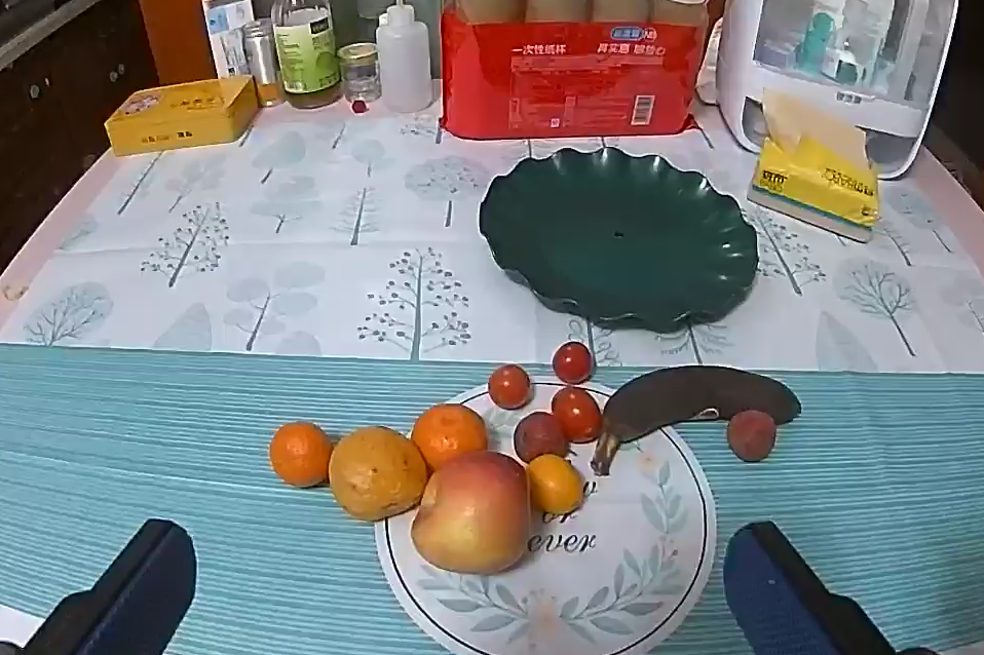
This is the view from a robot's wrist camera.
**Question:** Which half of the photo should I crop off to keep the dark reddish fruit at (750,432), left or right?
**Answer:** left

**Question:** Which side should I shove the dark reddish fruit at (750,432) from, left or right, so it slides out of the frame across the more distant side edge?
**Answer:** right

